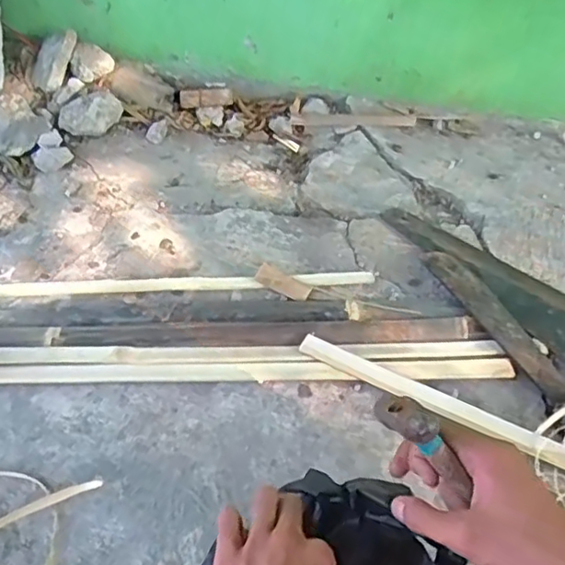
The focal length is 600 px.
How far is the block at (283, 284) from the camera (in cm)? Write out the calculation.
Endpoints: (257, 270), (308, 297)
True span ≈ 7.5 cm
Span in pixels = √((308 − 257)² + (297 − 270)²) = 58 px
Distance = focal length × true span ÷ span in pixels = 600 × 7.5 ÷ 58 = 77.6 cm
